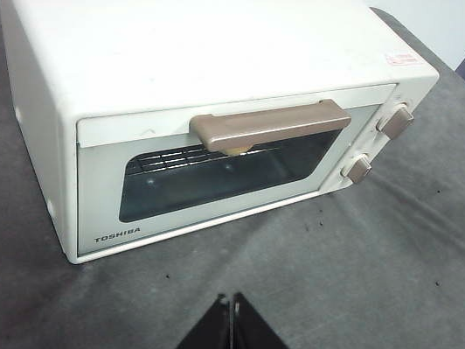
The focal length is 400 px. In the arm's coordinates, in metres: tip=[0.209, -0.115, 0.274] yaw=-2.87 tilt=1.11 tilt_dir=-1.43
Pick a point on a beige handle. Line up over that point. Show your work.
Beige handle: pixel (238, 131)
Spot straight below the gripper: below the picture
Error right in the picture ≈ 0.017 m
Error up in the picture ≈ 0.158 m
Picture right, in the arm's axes = (cos(yaw), sin(yaw)) = (cos(-2.87), sin(-2.87)) = (-0.963, -0.268)
Picture up, in the arm's axes = (-sin(yaw), cos(yaw)) = (0.268, -0.963)
Move = error right · picture right + error up · picture up = 0.017 · (-0.963, -0.268) + 0.158 · (0.268, -0.963) = (0.026, -0.157) m
New position = tip + move = (0.209, -0.115) + (0.026, -0.157) = (0.235, -0.272) m
Distance to move = √(0.026² + (-0.157)²) = 0.159 m
Lined up before moving (within 0.02 m)? 0.159 ≥ 0.02, so no
